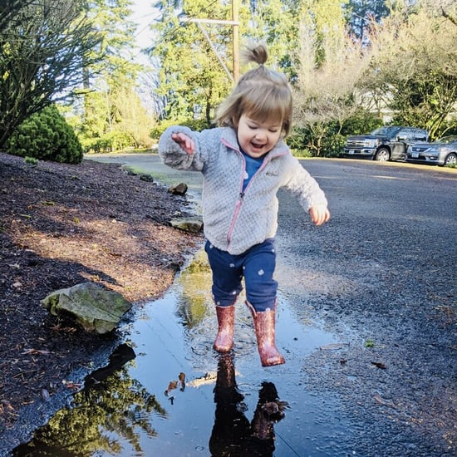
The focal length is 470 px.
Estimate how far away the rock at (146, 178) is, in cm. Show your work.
Endpoints: (139, 176), (153, 179)
True span: about 34.2 cm
Span in the image = sqrt((153 - 139)^2 + (179 - 176)^2) = 14 px
Depth = focal length * true span / span in the image = 470 * 34.2 / 14 = 1148.1 cm
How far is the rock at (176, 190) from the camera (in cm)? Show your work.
Endpoints: (168, 189), (187, 189)
True span: about 38.0 cm
Span in the image = 187 - 168 = 19 px
Depth = focal length * true span / span in the image = 470 * 38.0 / 19 = 940.0 cm
